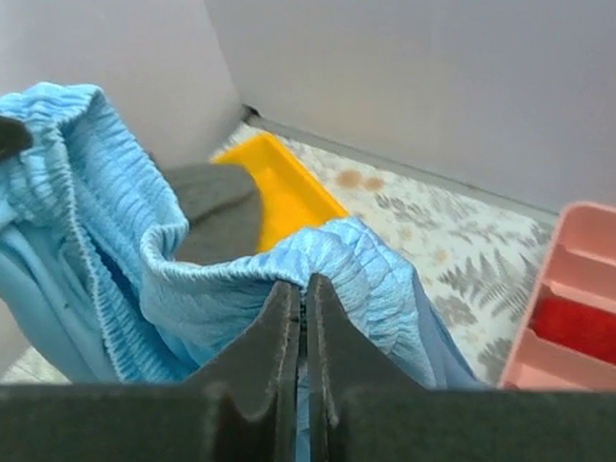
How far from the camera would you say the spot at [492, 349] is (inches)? 25.3 in, roughly.
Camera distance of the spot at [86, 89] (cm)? It's 26.7 cm away.
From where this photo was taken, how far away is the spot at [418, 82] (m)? I'd say 0.740 m.
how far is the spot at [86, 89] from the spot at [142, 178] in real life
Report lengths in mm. 49 mm
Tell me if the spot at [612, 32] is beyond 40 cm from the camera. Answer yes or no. yes
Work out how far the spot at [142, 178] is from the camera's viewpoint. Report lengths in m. 0.281 m or so.
